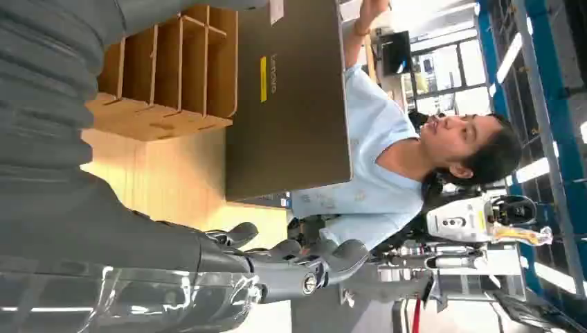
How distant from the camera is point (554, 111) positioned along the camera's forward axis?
325.5cm

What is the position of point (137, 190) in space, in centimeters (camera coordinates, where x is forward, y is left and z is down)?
(35.7, 18.8, 2.6)

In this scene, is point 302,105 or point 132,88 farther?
point 302,105

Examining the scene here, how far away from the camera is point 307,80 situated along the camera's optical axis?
1.293 ft

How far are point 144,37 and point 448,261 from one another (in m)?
2.037

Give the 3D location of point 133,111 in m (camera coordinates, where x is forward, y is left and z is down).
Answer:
(0.269, 0.146, -0.052)

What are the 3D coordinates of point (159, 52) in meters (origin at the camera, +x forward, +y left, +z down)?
(0.307, 0.139, -0.120)

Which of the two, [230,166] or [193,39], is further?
[230,166]

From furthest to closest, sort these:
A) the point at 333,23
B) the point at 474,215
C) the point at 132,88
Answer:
1. the point at 474,215
2. the point at 333,23
3. the point at 132,88

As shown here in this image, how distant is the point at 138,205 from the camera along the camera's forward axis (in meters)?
0.356

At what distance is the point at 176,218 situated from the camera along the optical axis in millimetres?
405

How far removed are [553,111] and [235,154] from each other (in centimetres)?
407.7

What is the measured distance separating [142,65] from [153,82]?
1.02 inches

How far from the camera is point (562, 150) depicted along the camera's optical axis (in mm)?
3223

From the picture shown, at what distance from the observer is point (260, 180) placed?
445 mm

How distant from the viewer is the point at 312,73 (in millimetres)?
390

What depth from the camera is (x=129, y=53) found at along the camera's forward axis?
0.290m

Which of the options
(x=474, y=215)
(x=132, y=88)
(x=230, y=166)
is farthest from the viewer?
(x=474, y=215)

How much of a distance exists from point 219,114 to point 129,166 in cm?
13.2

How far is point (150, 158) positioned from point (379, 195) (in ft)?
2.048

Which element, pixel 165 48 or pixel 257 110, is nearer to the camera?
pixel 165 48

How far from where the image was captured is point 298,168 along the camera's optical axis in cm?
39.0

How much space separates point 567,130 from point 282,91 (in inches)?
160.88
